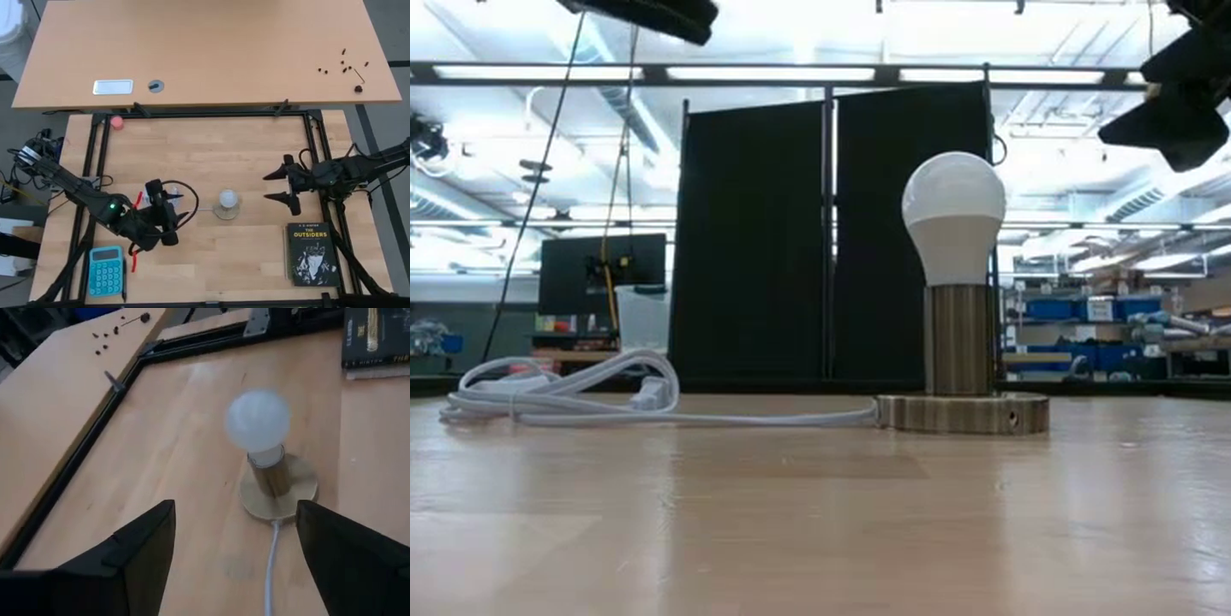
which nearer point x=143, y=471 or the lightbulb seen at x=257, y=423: the lightbulb seen at x=257, y=423
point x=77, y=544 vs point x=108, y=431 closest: point x=77, y=544
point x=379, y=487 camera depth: 32 centimeters
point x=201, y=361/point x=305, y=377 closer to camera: point x=305, y=377
